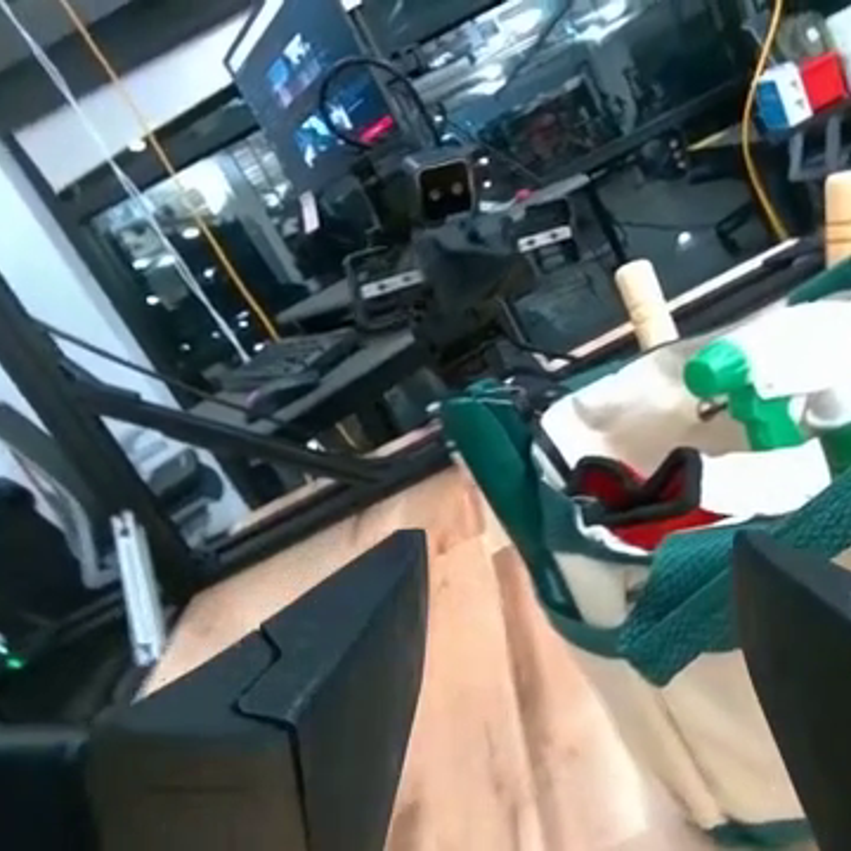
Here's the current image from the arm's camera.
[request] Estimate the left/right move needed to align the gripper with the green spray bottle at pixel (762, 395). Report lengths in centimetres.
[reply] right 6.1 centimetres
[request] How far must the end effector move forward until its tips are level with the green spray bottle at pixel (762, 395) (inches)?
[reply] 4.8 inches
